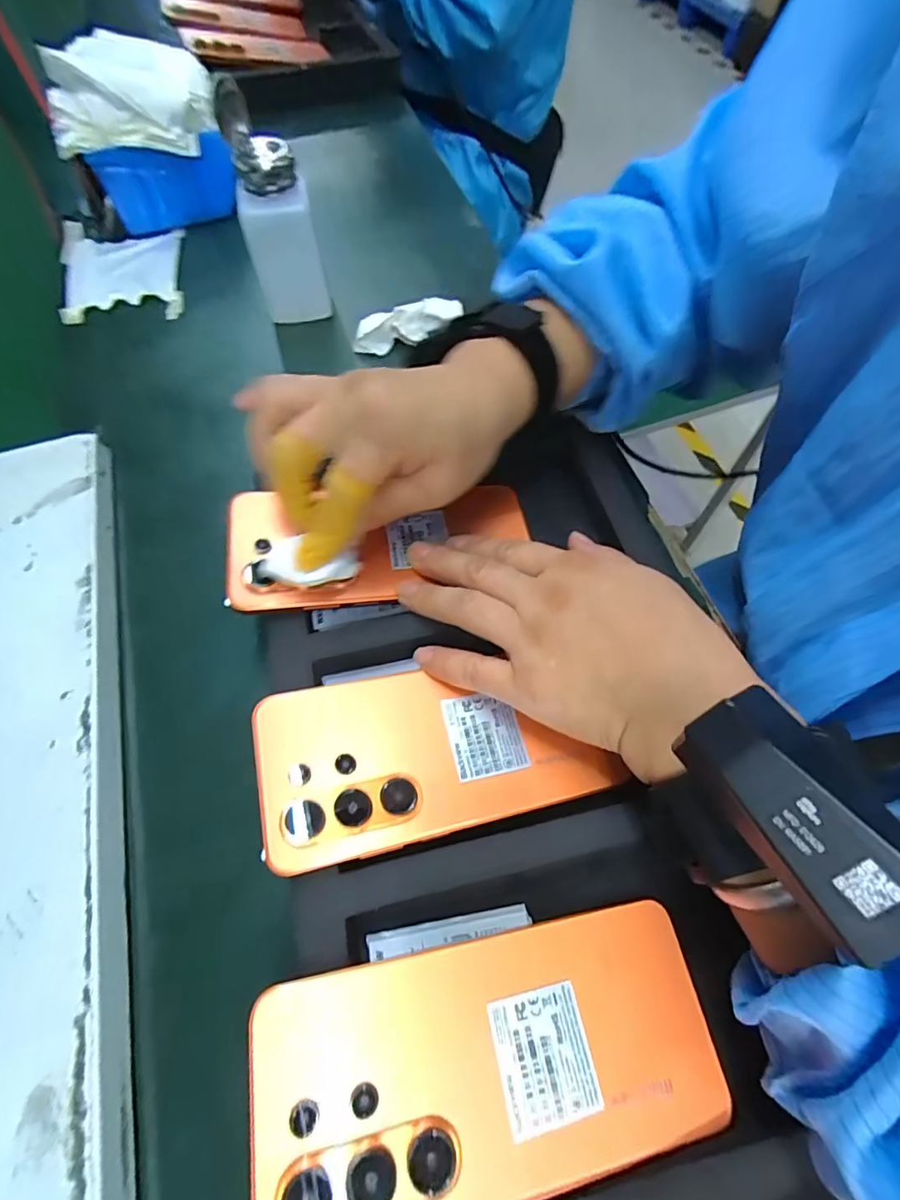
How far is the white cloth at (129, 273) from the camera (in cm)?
44.3
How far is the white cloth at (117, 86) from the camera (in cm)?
41.8
